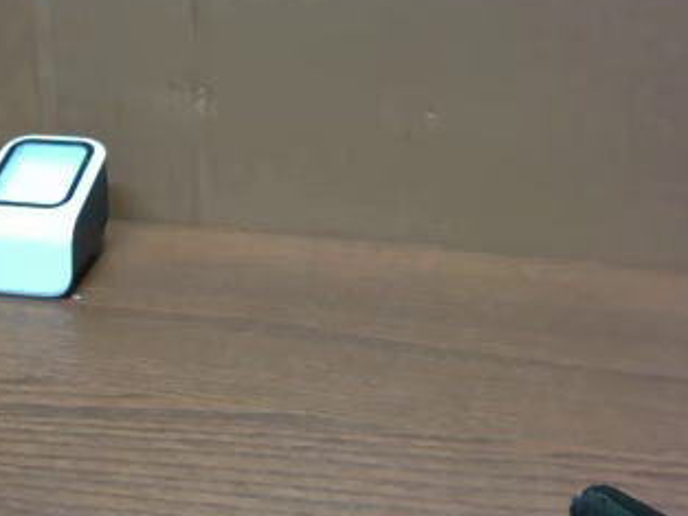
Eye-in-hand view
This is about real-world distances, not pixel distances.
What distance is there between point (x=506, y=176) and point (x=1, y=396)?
I get 16.7 inches.

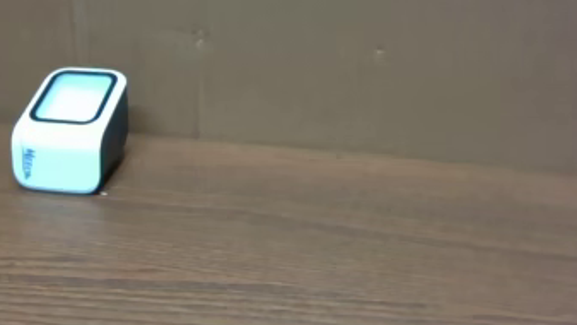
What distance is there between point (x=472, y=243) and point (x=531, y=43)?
I get 8.8 inches.

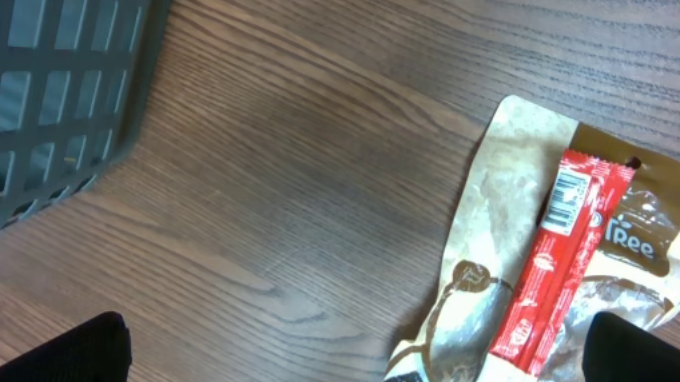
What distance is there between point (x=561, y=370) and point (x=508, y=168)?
I get 4.7 inches.

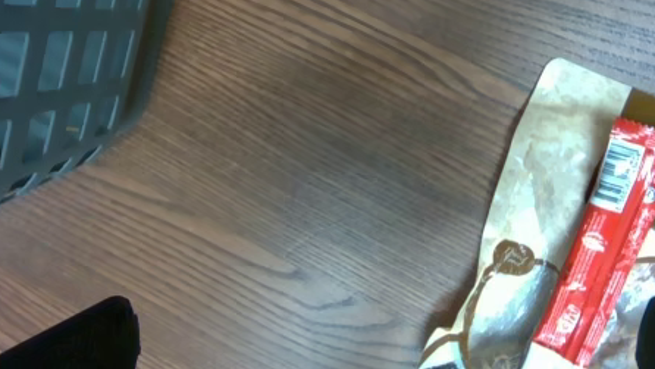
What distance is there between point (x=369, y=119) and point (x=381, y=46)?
I get 1.7 inches.

